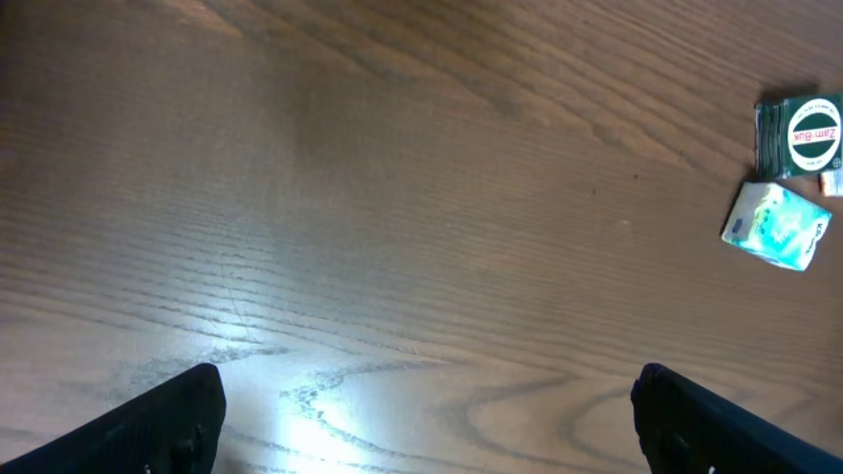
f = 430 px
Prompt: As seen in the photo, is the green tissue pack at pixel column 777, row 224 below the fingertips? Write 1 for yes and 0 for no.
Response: 0

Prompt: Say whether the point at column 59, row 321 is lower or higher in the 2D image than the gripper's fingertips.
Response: higher

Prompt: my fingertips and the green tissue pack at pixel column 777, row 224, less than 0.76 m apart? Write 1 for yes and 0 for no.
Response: 1

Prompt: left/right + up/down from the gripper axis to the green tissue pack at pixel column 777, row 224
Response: 0.290 m right / 0.070 m down

